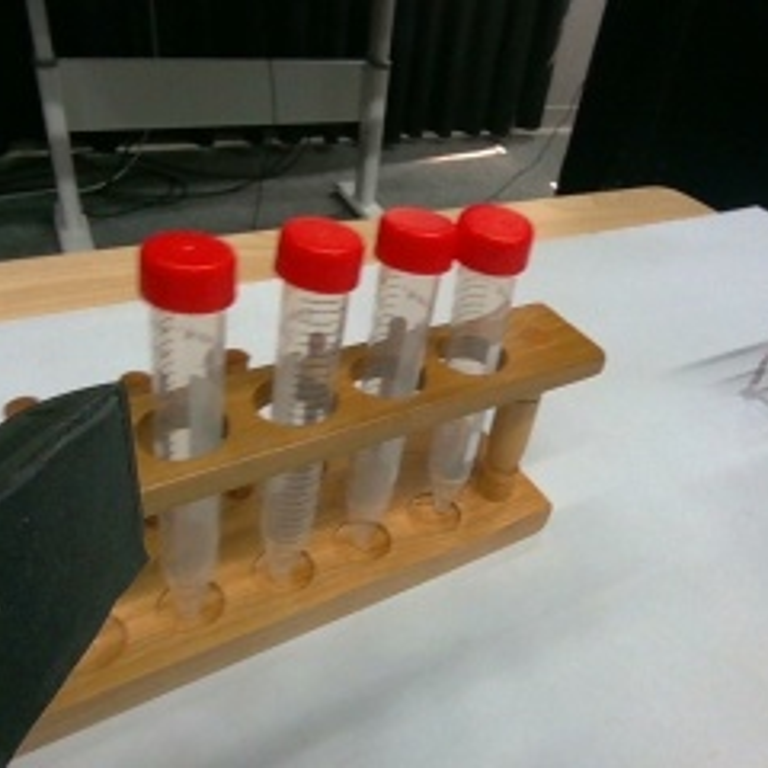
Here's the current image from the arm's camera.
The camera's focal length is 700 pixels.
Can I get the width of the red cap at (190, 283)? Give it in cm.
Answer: approximately 1.9cm
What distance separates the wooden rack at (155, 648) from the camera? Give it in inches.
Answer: approximately 7.9in
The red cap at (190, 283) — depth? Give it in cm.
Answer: approximately 14.5cm
